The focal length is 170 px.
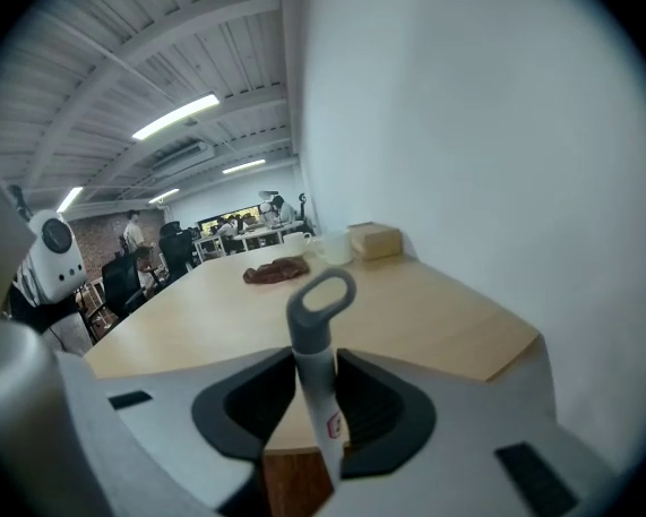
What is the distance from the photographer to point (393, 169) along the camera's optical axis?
46.9cm

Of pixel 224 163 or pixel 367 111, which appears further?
pixel 224 163

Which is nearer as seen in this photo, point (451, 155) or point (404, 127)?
point (451, 155)

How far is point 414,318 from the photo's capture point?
0.253m

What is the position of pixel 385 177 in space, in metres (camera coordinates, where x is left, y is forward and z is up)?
(-0.211, 0.530, 0.277)

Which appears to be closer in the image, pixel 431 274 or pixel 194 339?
pixel 194 339

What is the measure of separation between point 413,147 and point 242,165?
4414 mm

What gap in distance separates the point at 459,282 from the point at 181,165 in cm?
493.1

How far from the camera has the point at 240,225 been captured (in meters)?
4.119

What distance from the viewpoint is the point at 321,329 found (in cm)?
8.1

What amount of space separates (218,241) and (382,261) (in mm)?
4585

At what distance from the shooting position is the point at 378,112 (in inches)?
16.93

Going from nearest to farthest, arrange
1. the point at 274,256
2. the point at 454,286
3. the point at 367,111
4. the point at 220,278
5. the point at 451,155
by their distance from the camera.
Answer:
the point at 451,155, the point at 454,286, the point at 367,111, the point at 220,278, the point at 274,256

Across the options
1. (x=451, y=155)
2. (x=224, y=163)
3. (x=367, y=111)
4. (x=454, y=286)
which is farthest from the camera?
(x=224, y=163)

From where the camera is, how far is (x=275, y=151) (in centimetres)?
371.6

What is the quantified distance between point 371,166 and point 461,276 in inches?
19.65

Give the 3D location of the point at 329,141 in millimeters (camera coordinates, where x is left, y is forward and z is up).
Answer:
(-51, 1064, 820)

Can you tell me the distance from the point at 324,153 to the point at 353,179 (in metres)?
0.703

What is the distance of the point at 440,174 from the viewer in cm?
30.1

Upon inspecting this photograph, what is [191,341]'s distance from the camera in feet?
0.912

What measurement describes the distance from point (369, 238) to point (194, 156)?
442.4 cm

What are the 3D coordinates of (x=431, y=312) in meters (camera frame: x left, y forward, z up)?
(-0.185, 0.255, -0.092)

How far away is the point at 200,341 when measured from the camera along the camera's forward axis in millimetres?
277
